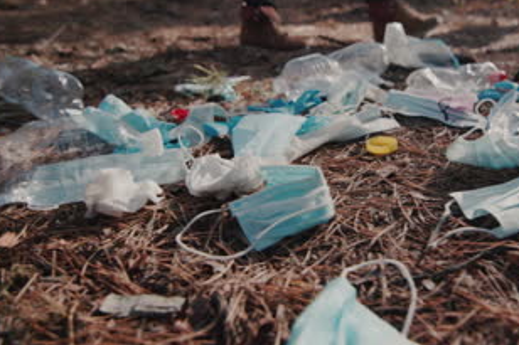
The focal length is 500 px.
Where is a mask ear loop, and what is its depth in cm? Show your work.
Position in the image: (408, 281)
Endpoints: (369, 261), (415, 310)
Size in the image = sqrt((415 - 369)**2 + (310 - 261)**2) = 67 px
Actual size ~ 5.3 cm
Depth = focal length * actual size / size in the image = 500 * 5.3 / 67 = 39.6 cm
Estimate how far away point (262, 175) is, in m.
0.58
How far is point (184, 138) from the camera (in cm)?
71.3
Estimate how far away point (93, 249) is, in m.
0.50
